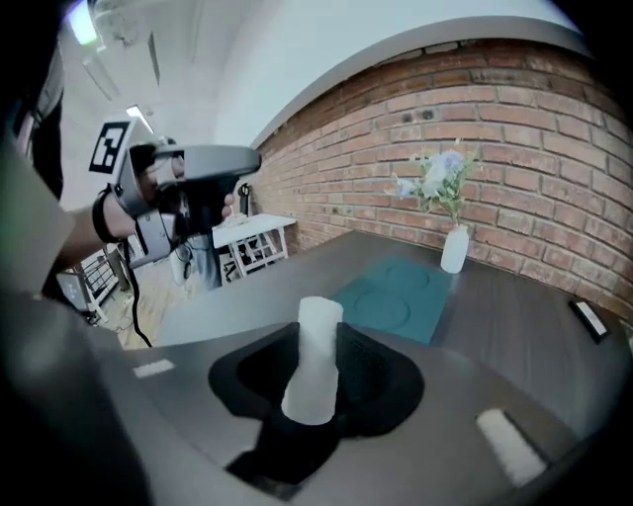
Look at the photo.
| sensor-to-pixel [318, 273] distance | 0.410 m. |
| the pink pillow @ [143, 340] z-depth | Pink pillow not found. |
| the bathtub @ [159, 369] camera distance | Not in view. |
